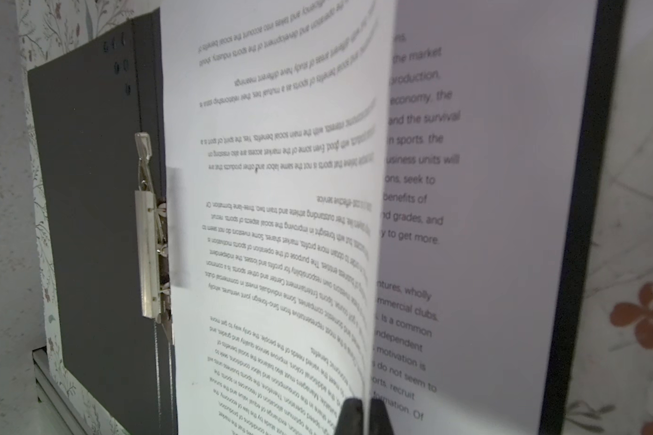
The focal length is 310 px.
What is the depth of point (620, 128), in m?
0.081
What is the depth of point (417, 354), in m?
0.118
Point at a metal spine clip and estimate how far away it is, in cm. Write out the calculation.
Pixel: (148, 207)
Edges: (147, 133), (156, 321)
Size in pixels = sqrt((156 - 147)^2 + (321 - 133)^2) = 188 px
Physical size: about 10.4 cm
Distance from the camera = focal length * physical size / size in pixels = 310 * 10.4 / 188 = 17.1 cm
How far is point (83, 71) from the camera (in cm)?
25.0
